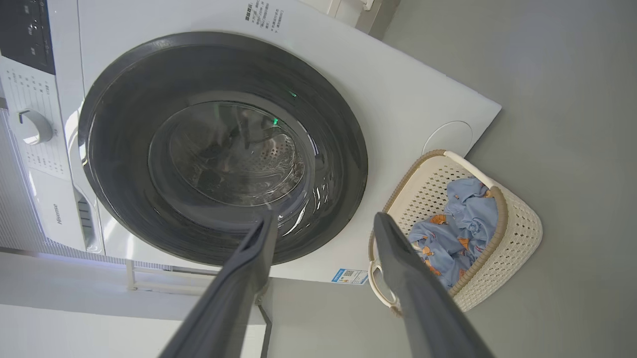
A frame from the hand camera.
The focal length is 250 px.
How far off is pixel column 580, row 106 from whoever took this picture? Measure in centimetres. 36.2
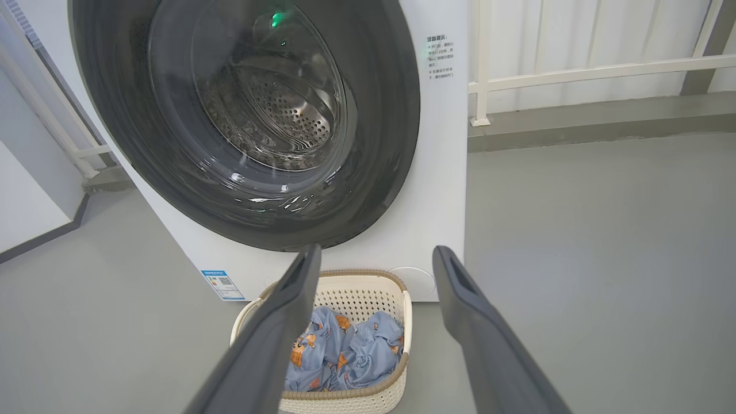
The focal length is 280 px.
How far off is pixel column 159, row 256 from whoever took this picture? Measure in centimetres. 92.8
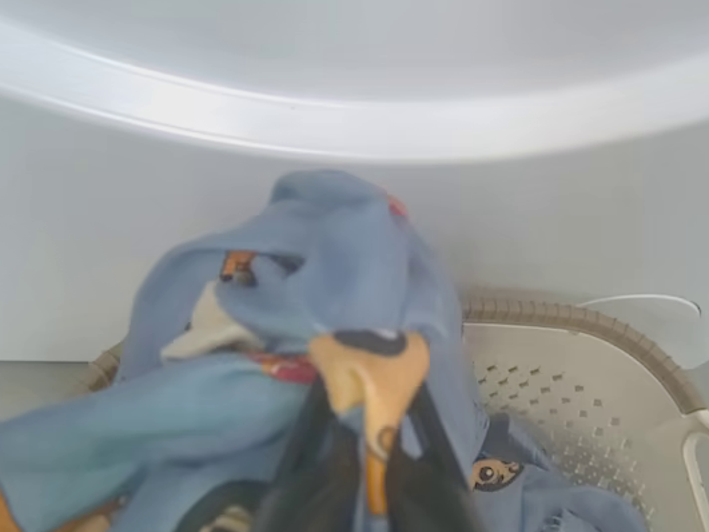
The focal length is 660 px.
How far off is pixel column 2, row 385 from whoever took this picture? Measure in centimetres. 37.3
